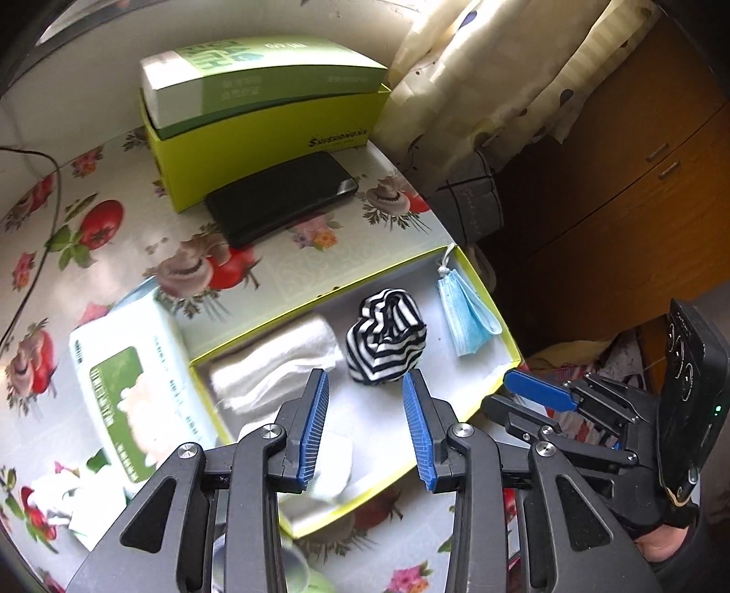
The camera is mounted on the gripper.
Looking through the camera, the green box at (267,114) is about 20 cm away.
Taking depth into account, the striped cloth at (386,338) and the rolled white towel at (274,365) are 9 cm apart.
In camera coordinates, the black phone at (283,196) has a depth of 27 cm.
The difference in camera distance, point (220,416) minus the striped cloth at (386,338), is -5 cm.
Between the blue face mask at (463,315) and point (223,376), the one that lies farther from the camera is the blue face mask at (463,315).
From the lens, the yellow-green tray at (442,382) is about 27 cm away.
